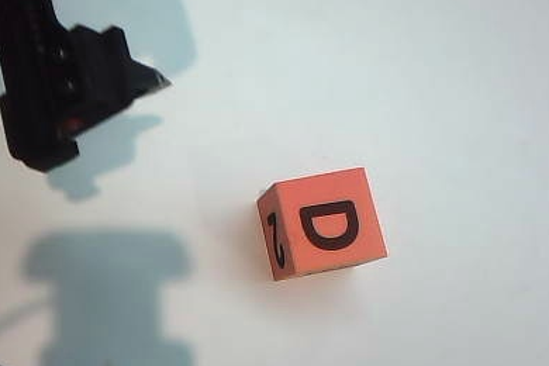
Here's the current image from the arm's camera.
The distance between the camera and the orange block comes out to 34.3 cm.
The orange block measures 6.7 cm across.
